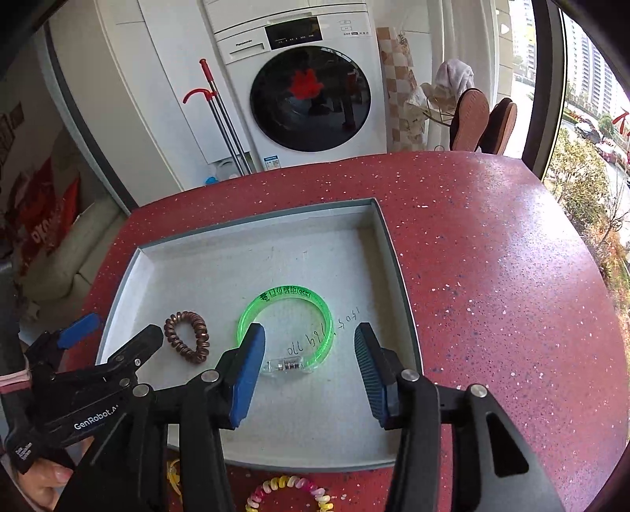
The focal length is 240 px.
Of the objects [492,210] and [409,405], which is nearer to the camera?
[409,405]

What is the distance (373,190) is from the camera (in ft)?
0.916

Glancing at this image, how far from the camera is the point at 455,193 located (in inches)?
9.80

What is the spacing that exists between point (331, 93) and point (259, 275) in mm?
921

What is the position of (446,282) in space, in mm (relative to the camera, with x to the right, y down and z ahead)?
(122, 12, 189)

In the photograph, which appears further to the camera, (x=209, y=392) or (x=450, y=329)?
(x=450, y=329)

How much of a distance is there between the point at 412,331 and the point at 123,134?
1025 mm

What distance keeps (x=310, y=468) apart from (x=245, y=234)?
0.720ft

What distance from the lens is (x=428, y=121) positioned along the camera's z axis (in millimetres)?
793

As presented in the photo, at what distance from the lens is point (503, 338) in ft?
0.478

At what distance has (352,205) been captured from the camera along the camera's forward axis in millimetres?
222

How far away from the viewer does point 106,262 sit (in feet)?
1.095

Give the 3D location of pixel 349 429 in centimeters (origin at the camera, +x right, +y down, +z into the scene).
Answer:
(2.8, 11.0, 13.7)

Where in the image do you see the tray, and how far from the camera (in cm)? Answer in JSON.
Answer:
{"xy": [388, 252], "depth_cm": 18.6}

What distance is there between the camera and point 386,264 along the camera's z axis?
0.635ft

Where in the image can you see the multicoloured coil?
[289, 494]

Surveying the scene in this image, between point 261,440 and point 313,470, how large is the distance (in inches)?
2.18

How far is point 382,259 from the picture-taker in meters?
0.201

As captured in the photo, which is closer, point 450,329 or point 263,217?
point 450,329
